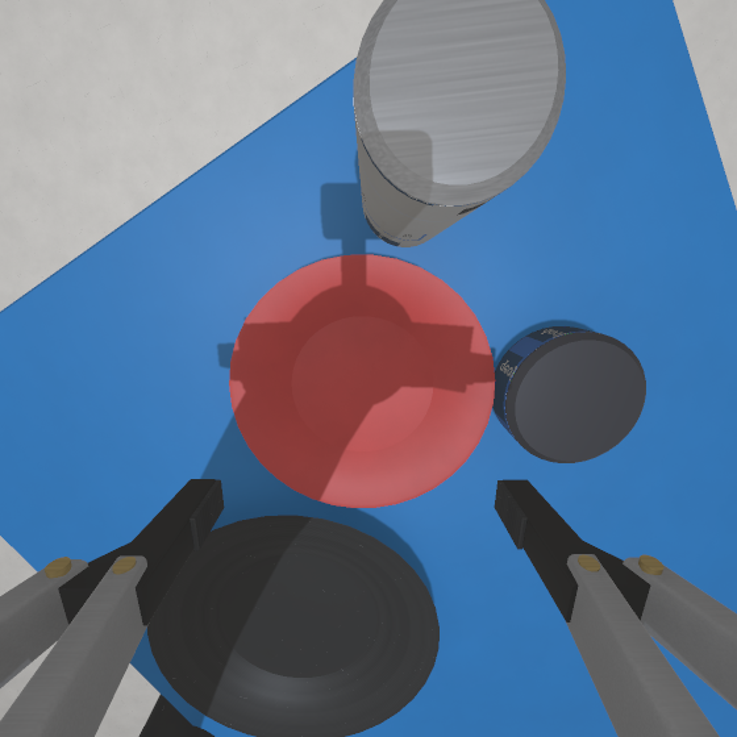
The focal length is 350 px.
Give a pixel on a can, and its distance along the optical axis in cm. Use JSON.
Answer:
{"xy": [452, 108], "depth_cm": 8.4}

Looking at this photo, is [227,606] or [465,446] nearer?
[465,446]

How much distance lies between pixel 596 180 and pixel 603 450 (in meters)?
0.165

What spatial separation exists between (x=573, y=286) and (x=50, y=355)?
0.354 meters

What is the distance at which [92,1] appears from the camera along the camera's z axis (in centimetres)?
71.1

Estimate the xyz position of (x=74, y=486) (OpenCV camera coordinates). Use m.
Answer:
(-0.223, 0.089, 0.262)

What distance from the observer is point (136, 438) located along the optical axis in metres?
0.252

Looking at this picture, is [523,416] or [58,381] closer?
[523,416]

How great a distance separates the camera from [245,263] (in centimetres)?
22.2

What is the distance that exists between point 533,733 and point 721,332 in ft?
1.282

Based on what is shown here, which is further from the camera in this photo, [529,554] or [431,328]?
[431,328]

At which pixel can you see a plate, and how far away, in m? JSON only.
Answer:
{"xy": [362, 381], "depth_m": 0.237}

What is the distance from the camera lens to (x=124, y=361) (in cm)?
23.8

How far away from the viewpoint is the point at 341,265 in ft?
0.675

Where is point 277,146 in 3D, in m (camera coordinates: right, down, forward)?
(-0.054, -0.131, 0.205)

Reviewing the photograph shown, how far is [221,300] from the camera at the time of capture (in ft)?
0.746

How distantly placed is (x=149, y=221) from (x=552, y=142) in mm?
249

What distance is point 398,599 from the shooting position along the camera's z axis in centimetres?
27.4

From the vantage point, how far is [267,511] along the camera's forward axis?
267mm
